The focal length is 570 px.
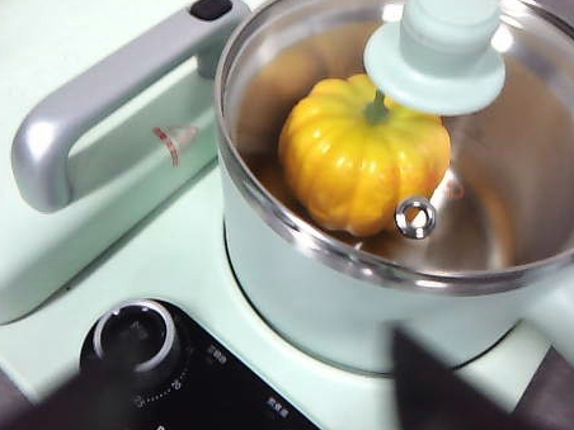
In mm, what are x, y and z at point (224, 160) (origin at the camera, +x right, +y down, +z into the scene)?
(-23, -20, 209)

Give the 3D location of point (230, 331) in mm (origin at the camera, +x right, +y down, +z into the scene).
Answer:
(-25, 53, 258)

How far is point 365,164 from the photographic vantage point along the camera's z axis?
252 mm

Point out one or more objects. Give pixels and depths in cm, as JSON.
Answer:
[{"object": "lid", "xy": [442, 94], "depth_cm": 19.3}]

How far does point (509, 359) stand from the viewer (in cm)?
26.0

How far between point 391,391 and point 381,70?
0.443ft

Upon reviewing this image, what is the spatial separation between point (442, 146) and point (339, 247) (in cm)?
11.0

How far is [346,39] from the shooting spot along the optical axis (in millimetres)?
275

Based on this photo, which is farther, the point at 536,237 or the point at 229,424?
the point at 536,237

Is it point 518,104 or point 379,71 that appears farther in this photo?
point 518,104

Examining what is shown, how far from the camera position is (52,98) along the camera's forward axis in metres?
0.232

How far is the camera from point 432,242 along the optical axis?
293 mm

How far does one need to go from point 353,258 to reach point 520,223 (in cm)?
12.5

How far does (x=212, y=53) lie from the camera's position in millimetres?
280

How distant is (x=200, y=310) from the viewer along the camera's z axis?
263 mm

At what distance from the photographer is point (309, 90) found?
285 mm

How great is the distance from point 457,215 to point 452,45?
0.431 feet

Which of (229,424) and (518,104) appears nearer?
(229,424)
